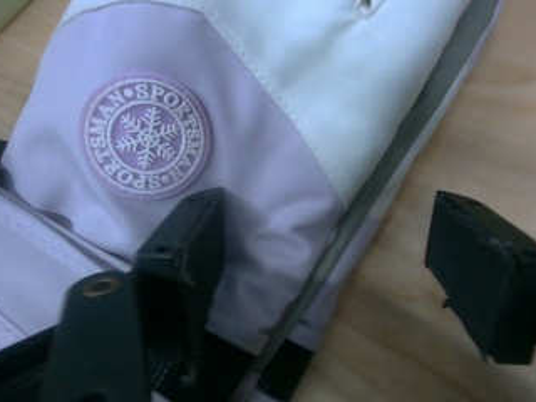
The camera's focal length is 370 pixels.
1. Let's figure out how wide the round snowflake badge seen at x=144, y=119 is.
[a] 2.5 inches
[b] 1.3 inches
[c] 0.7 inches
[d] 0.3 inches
[b]
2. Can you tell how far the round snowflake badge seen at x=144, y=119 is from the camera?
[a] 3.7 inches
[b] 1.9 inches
[a]
